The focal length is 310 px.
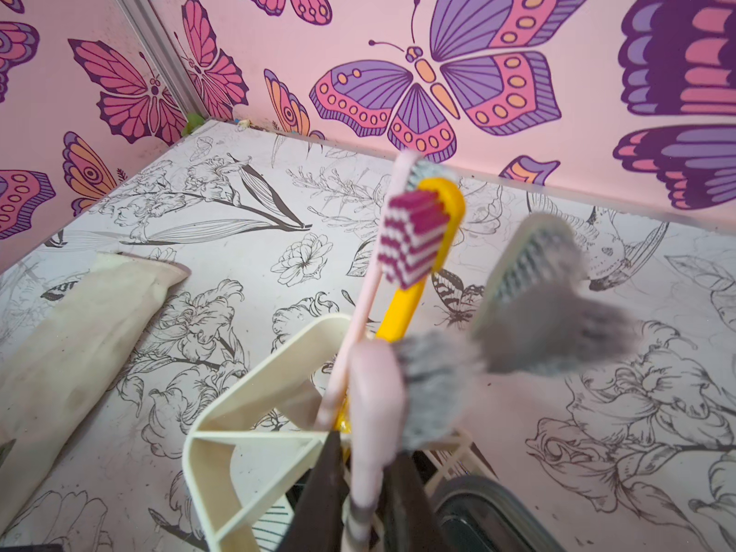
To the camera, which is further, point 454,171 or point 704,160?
point 454,171

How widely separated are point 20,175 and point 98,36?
22.0cm

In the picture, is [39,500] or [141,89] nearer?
[39,500]

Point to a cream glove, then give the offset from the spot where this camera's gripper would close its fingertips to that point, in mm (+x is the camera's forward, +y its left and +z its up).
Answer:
(71, 335), offset (193, 281, -3)

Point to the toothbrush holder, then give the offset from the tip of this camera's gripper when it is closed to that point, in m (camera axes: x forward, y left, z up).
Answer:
[223, 459], offset (0.022, 0.053, -0.016)

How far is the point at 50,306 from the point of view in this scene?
1.079 feet

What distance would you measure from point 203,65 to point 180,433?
1.730ft

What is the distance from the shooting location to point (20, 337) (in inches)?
12.19

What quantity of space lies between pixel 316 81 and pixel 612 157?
0.345 m

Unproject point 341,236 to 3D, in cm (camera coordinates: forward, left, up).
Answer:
(32.0, 2.9, 3.8)

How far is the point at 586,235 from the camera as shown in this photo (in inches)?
10.77

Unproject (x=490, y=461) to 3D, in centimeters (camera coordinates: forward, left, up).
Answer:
(19.2, -7.4, -10.5)

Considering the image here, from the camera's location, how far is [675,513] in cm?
16.7

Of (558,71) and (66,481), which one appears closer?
(66,481)

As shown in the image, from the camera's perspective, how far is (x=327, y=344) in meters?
0.140

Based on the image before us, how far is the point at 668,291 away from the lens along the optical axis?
234mm

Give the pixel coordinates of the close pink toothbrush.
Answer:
[374, 391]

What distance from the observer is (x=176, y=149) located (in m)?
0.489

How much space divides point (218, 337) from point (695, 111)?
1.378 ft

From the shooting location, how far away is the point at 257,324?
27.4 cm
